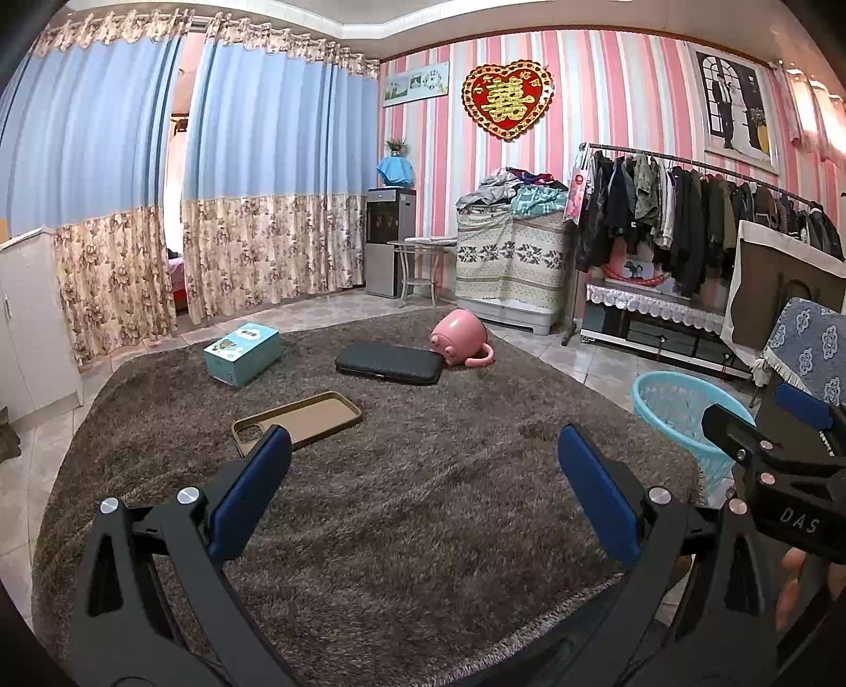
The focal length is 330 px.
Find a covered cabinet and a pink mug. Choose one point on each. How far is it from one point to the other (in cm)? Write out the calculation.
Covered cabinet: at (511, 265), depth ≈ 212.8 cm
Pink mug: at (459, 339), depth ≈ 49.3 cm
Offset in the image plane ≈ 73.0 cm
Depth offset = 212.8 - 49.3 = 163.5 cm
Straight-line distance = sqrt(offset in the image plane^2 + depth offset^2) = sqrt(73.0^2 + 163.5^2) = 179.1 cm
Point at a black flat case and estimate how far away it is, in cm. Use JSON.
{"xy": [390, 363], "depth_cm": 47.5}
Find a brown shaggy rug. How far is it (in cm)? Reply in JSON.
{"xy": [423, 502], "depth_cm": 25.0}
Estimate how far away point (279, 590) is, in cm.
15.8
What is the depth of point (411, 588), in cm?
17.3
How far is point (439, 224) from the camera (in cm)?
289.6
